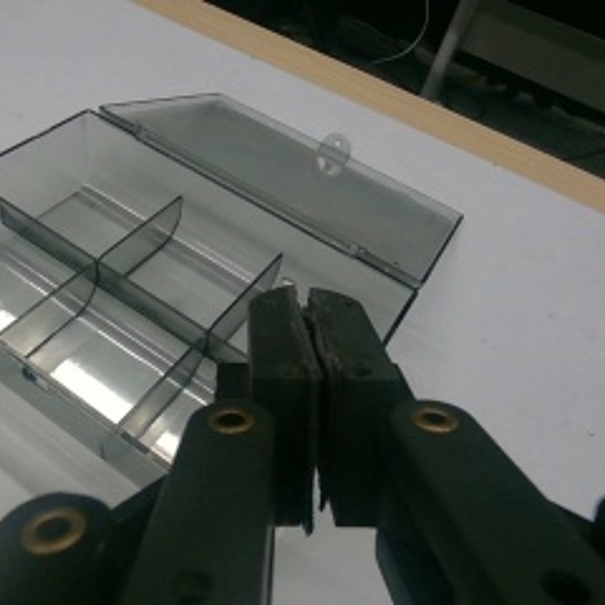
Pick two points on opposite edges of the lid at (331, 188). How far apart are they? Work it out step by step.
Actual size ≈ 19.4 cm
Endpoints: (169, 98), (440, 249)
Size in the image = sqrt((440 - 169)^2 + (249 - 98)^2) = 310 px
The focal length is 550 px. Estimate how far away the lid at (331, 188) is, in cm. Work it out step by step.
Distance = focal length * actual size / size in the image = 550 * 19.4 / 310 = 34.4 cm
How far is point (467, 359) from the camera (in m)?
0.27
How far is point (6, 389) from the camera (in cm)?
21.6
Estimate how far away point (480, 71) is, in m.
1.86
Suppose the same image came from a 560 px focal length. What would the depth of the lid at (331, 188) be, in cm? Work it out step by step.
Distance = focal length * actual size / size in the image = 560 * 19.4 / 310 = 35.0 cm
